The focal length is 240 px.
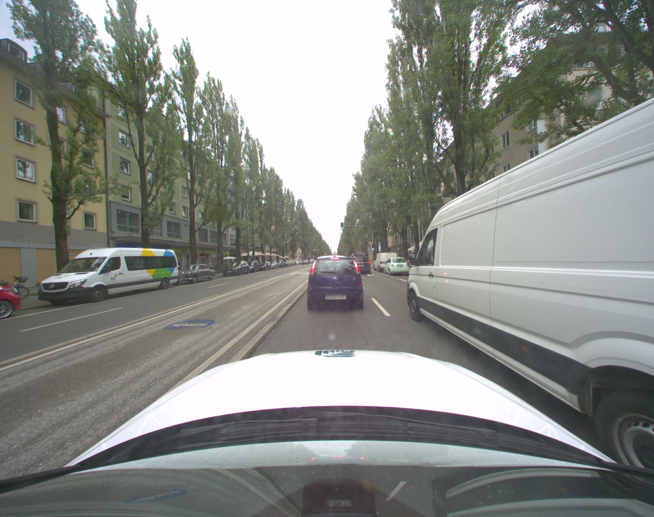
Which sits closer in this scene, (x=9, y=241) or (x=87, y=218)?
(x=9, y=241)

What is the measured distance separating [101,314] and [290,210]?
240 ft

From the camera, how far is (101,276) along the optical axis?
11369 millimetres

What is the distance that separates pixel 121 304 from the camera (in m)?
9.93

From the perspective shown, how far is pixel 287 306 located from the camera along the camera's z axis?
24.1 ft

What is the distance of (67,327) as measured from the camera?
6.25 m

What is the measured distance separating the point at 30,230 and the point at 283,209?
53.7m

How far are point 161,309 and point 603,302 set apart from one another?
395 inches

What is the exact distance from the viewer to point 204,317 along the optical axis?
20.4 ft

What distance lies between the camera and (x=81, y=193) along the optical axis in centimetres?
1449

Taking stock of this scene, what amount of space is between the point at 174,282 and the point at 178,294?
493 centimetres

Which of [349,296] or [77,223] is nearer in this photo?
[349,296]

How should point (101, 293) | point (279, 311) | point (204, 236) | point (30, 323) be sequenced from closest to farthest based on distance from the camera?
point (279, 311) < point (30, 323) < point (101, 293) < point (204, 236)

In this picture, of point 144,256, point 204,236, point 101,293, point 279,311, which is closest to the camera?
point 279,311

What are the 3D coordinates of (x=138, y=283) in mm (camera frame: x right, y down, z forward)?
(-10547, 1441, 13386)

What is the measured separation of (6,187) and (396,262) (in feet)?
92.2

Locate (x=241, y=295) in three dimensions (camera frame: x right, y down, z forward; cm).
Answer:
(-358, 152, 973)

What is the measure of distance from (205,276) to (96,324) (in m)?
14.8

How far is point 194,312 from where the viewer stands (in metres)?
6.74

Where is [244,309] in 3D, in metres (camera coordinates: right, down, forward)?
(-2.52, 1.49, 7.08)

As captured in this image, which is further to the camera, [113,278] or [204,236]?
[204,236]

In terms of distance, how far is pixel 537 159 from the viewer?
2417mm

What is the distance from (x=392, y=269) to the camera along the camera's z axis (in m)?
19.6
